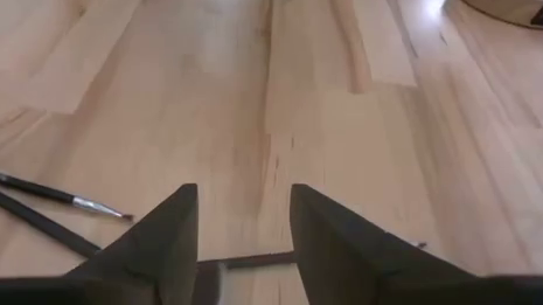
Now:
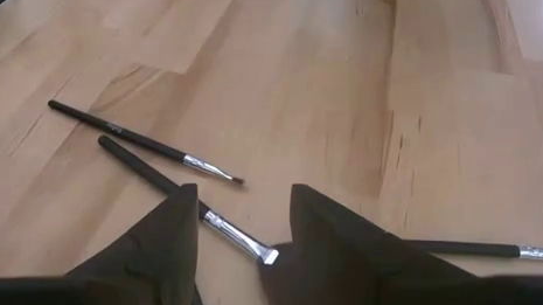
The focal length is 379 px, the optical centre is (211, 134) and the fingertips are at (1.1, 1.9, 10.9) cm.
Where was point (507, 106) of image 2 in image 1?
[361, 123]
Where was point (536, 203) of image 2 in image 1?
[385, 206]
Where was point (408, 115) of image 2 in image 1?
[282, 136]
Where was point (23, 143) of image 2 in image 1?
out of view
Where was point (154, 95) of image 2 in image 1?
[41, 138]
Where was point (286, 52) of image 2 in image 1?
[173, 86]
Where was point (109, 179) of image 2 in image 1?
out of view
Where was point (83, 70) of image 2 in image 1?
out of view
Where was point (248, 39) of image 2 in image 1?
[136, 75]
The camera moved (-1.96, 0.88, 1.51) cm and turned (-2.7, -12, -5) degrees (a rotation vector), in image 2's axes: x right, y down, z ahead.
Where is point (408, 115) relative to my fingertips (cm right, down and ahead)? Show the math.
Same point in image 1: (282, 136)
Lens distortion: small
Without the rotation = (282, 136) rotated by (2.7, 12, 5) degrees = (369, 128)
Disparity in x = 369 - 408 = -39 px
Pixels from centre = 369 - 211 = 158 px
Depth = (focal length * move right - pixels from centre * move ahead) / disparity = (379 * (-1.96) - 158 * 1.51) / (-39) = (-742.84 - 238.58) / (-39) = -981.42 / (-39) = 25.2 cm
Right of the camera = (x - centre x) * depth / focal length = (408 - 211) * 25.2 / 379 = 13.1 cm
Down from the camera = (y - centre y) * depth / focal length = (115 - 134) * 25.2 / 379 = -1.3 cm
Offset = (right, down, depth) - fingertips = (13.1, -1.3, 25.2) - (1.1, 1.9, 10.9) = (12.0, -3.2, 14.3) cm
Would the fingertips close on that exact spot? no
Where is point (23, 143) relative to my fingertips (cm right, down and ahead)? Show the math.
Same point in image 1: out of view, so can't triangulate
Depth ≈ 23.0 cm
Right of the camera = (x - centre x) * depth / focal length = (23 - 211) * 23.0 / 379 = -11.4 cm
Down from the camera = (y - centre y) * depth / focal length = (143 - 134) * 23.0 / 379 = 0.5 cm
Offset = (right, down, depth) - fingertips = (-11.4, 0.5, 23.0) - (1.1, 1.9, 10.9) = (-12.5, -1.4, 12.1) cm
Would the fingertips close on that exact spot? no
